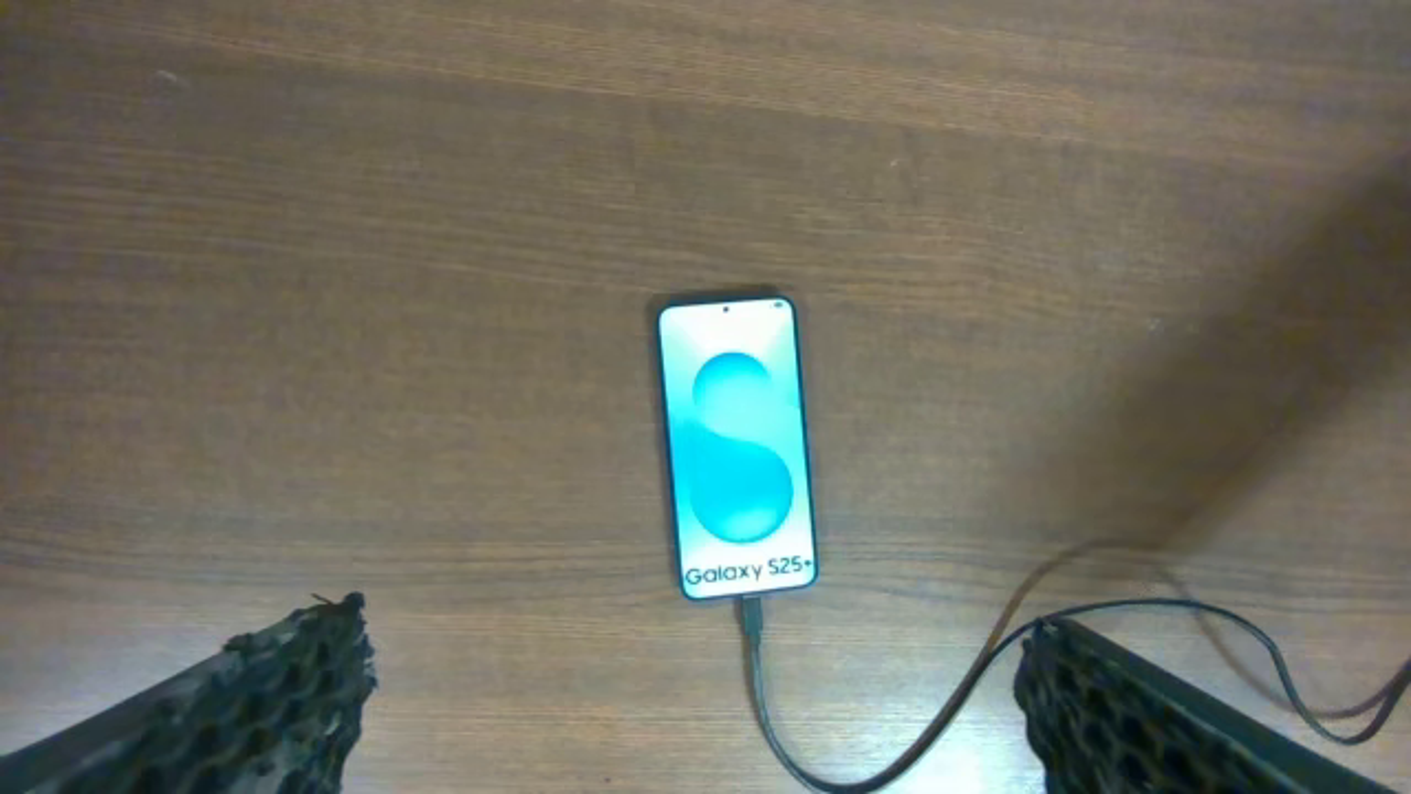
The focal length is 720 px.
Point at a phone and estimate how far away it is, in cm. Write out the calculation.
Location: (728, 340)
Edge pixels: (725, 301), (749, 591)
Span in the image = √((749 - 725)² + (591 - 301)²) = 291 px
True span ≈ 15.8 cm
Depth = focal length · true span / span in the image = 720 · 15.8 / 291 = 39.1 cm
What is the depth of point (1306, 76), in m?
0.441
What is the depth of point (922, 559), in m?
0.407
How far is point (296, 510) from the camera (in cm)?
36.3
